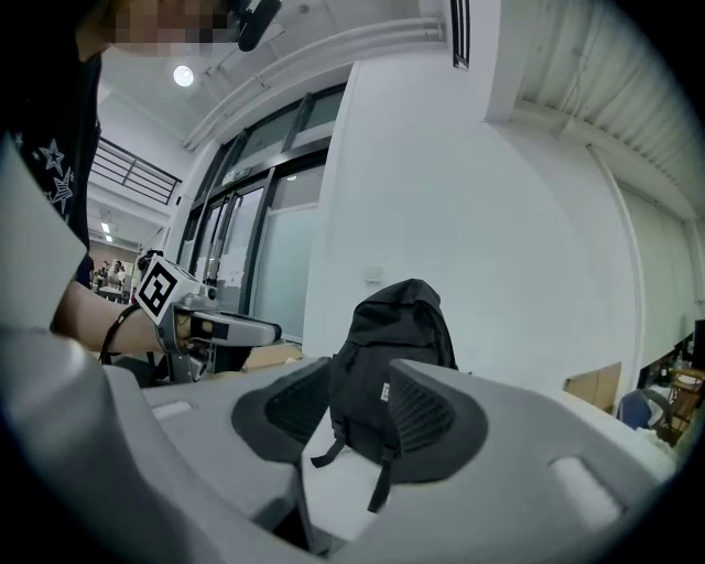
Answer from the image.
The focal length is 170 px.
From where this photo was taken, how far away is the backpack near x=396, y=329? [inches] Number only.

13.5

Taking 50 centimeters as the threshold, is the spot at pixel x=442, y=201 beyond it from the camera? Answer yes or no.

Yes.

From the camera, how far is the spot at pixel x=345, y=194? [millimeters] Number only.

954

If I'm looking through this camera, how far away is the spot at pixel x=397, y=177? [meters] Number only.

0.872

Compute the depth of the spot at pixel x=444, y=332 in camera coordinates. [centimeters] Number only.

25.3

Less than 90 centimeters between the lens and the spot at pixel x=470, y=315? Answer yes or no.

Yes.

